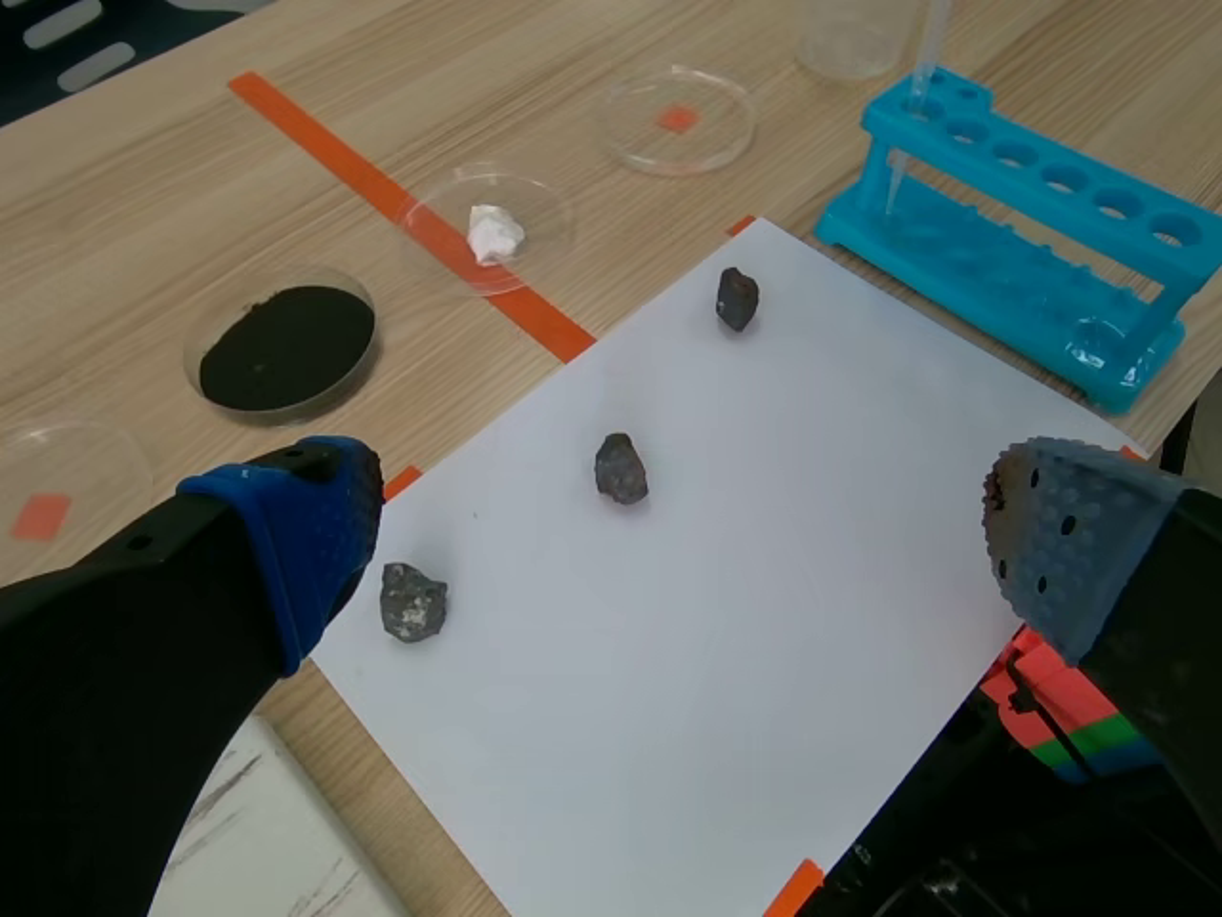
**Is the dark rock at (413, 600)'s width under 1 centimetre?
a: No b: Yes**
a: No

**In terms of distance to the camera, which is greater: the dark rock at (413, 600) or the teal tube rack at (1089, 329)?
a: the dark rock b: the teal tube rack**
b: the teal tube rack

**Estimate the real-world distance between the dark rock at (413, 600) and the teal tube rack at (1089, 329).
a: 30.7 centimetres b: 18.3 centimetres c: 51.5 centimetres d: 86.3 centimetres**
a: 30.7 centimetres

